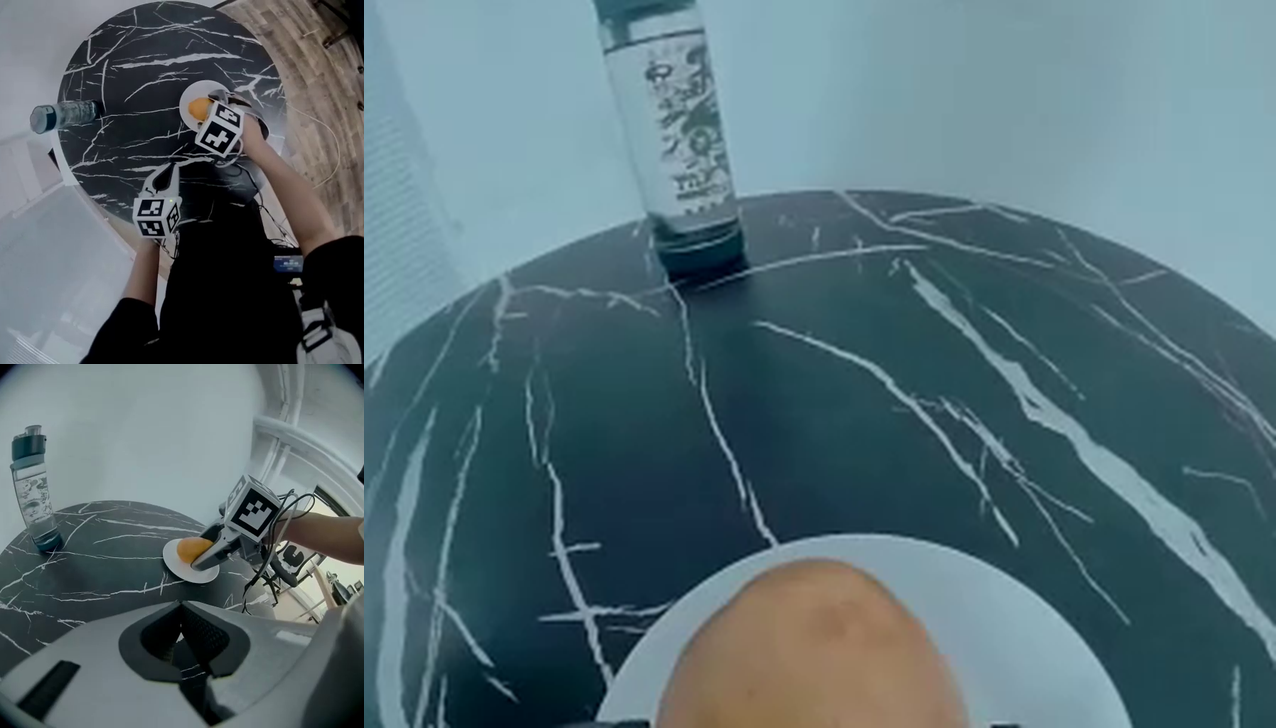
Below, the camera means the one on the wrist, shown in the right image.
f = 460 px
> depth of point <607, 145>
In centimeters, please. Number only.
86.5
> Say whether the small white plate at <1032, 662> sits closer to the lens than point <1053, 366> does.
yes
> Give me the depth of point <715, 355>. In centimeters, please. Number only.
27.4
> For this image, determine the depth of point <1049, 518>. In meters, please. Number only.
0.163
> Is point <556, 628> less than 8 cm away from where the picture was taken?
no
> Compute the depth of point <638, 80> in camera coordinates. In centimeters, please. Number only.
29.7
